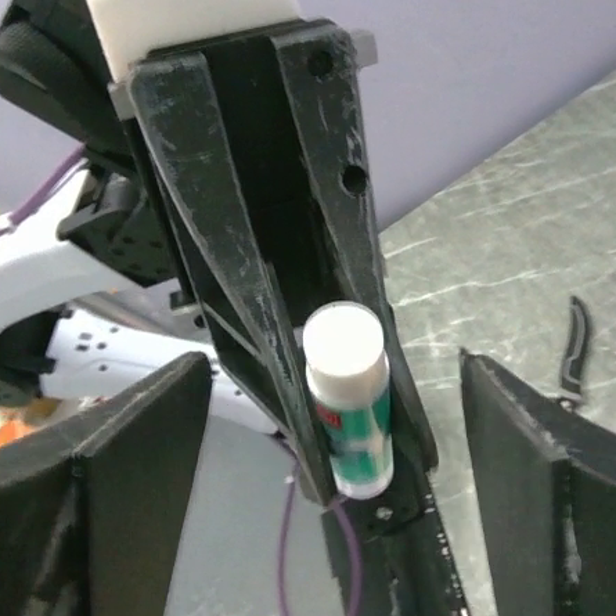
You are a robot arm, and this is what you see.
**Does a 4 centimeters opening suffice to grasp the glue stick across its width?
[A] No
[B] Yes**
[B]

**I want to know how far the glue stick is from the camera.
[A] 13 centimeters
[B] 4 centimeters
[C] 23 centimeters
[D] 7 centimeters**
[A]

